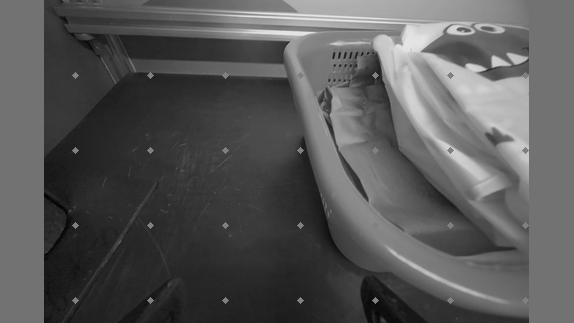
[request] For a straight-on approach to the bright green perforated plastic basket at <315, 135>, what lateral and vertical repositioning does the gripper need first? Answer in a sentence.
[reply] Jog 2.3 cm right and 5.6 cm up.
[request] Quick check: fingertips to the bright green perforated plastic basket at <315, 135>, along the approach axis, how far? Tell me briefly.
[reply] 4.0 cm.
